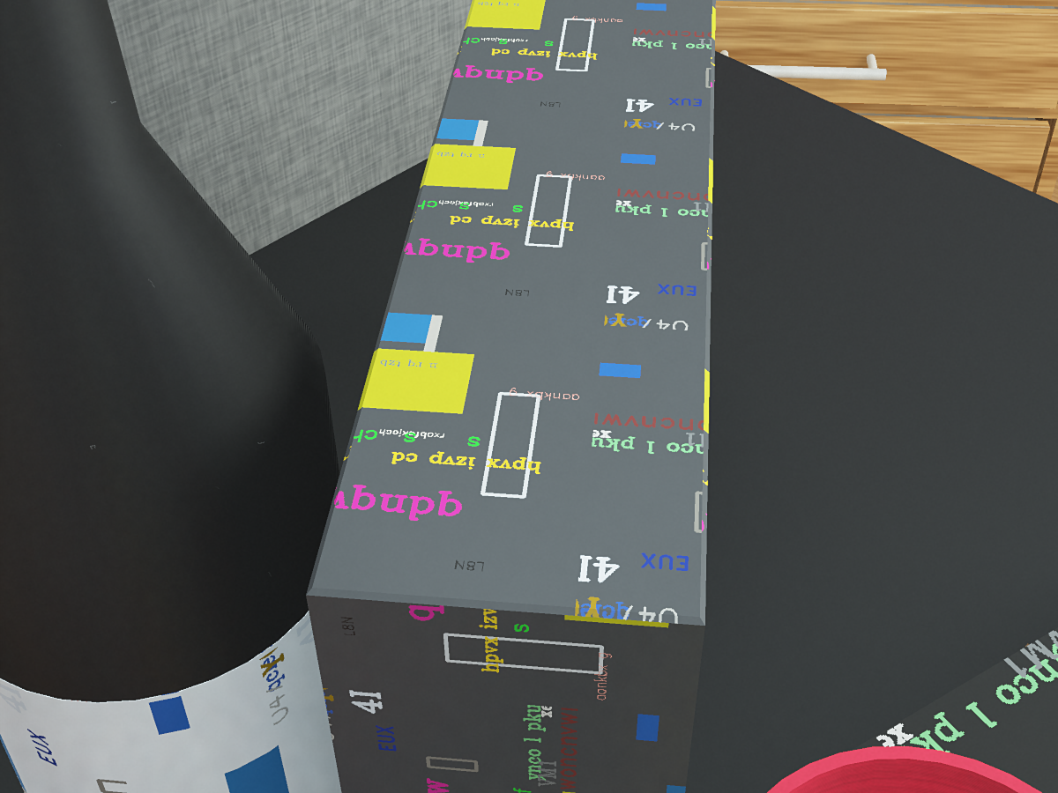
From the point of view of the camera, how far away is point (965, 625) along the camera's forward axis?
0.442 metres

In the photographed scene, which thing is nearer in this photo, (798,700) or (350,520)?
(350,520)

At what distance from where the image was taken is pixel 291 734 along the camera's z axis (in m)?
0.272

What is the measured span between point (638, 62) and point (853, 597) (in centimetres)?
21.5

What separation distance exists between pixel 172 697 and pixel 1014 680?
0.242 m

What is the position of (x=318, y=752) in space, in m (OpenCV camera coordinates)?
(-0.042, 0.071, 0.283)

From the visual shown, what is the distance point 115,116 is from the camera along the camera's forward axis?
0.668ft

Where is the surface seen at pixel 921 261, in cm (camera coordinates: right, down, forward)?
(15.9, -5.5, 57.8)

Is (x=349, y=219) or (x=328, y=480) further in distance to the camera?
(x=349, y=219)

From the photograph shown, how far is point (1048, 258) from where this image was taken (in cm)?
57.8

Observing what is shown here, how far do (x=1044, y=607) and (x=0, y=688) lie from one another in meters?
0.322

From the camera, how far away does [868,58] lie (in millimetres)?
1329

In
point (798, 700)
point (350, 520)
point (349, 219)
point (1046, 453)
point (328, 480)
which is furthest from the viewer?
point (349, 219)

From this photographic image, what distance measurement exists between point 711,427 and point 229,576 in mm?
297

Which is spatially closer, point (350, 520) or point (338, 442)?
point (350, 520)

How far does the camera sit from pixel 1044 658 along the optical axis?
39.4 cm

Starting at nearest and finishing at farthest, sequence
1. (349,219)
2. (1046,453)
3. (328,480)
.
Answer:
1. (328,480)
2. (1046,453)
3. (349,219)

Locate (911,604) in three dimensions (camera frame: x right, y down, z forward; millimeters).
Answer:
(120, 65, 449)

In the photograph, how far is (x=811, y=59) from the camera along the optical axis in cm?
133.9

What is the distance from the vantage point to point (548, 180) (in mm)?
272

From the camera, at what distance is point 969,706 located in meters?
0.383

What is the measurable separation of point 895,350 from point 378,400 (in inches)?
13.83

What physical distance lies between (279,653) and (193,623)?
23mm
